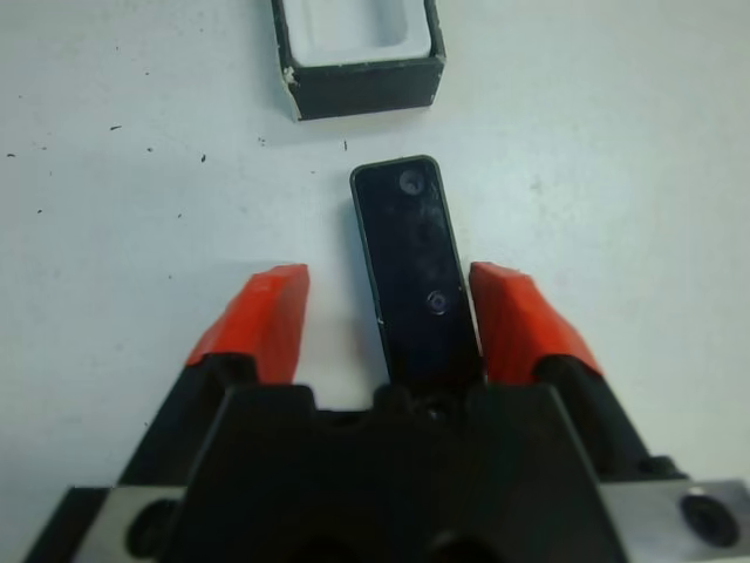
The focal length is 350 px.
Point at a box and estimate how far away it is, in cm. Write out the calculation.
Location: (365, 90)
Edge pixels: (280, 61), (443, 43)
Apparent size = sqrt((443 - 280)**2 + (61 - 43)**2) = 164 px
Real size ~ 4.7 cm
Distance from the camera = focal length * real size / apparent size = 350 * 4.7 / 164 = 10.0 cm
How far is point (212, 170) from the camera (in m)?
0.11
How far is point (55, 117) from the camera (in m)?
0.11
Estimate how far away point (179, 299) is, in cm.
10.9
